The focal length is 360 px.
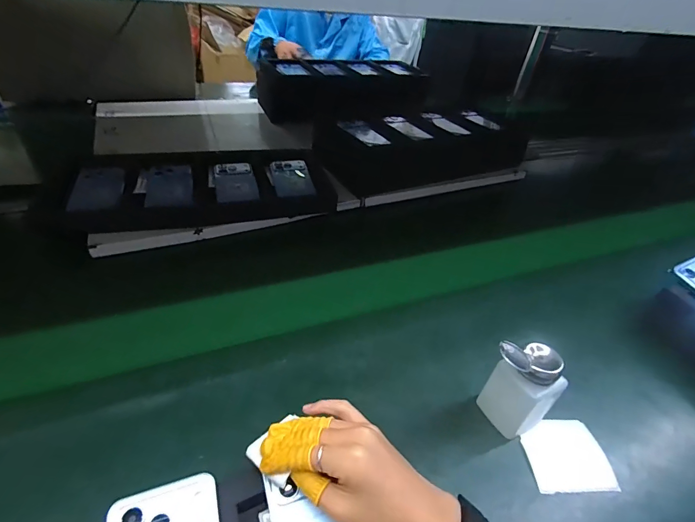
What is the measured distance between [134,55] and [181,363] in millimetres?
1044

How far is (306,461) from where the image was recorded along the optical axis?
0.271 meters

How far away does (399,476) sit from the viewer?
10.64 inches

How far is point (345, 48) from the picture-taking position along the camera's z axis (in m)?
1.591

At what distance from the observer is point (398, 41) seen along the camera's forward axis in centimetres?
197.8

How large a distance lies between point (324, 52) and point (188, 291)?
132.8 centimetres

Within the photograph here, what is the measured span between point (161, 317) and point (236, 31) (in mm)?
2455

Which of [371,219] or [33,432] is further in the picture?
[371,219]

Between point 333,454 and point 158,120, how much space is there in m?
0.903

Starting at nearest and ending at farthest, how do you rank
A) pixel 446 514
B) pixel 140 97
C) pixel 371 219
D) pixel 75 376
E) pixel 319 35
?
1. pixel 446 514
2. pixel 75 376
3. pixel 371 219
4. pixel 140 97
5. pixel 319 35

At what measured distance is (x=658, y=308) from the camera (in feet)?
1.753

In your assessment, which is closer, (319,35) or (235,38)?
(319,35)

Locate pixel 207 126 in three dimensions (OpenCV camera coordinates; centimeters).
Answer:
(-45.6, -43.9, 118.6)

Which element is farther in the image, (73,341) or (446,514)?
(73,341)

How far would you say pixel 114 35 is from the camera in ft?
3.229

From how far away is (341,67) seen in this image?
1.172 m

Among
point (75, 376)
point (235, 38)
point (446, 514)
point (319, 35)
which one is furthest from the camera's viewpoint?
point (235, 38)

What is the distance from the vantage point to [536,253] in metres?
0.703

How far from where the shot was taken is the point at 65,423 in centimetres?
35.0

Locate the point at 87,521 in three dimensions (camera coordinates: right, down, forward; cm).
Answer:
(-20.3, 20.4, 28.4)

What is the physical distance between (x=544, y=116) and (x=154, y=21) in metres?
2.129

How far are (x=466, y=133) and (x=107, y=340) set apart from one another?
82.4 centimetres

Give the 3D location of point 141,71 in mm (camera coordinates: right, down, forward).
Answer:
(-619, -568, 1091)
